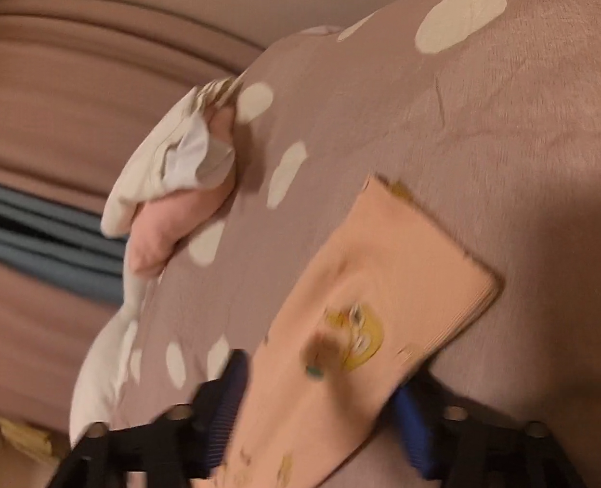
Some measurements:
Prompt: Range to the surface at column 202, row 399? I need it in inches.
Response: Its depth is about 3 inches.

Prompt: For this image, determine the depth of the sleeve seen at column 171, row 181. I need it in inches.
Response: Roughly 12 inches from the viewpoint.

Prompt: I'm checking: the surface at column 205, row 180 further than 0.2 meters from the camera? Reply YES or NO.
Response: YES

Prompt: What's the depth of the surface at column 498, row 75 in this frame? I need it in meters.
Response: Estimated at 0.10 meters.

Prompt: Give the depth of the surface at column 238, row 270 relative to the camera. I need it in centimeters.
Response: Its depth is about 26 centimeters.

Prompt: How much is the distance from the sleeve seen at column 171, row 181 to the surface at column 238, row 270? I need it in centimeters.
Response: ~14 centimeters

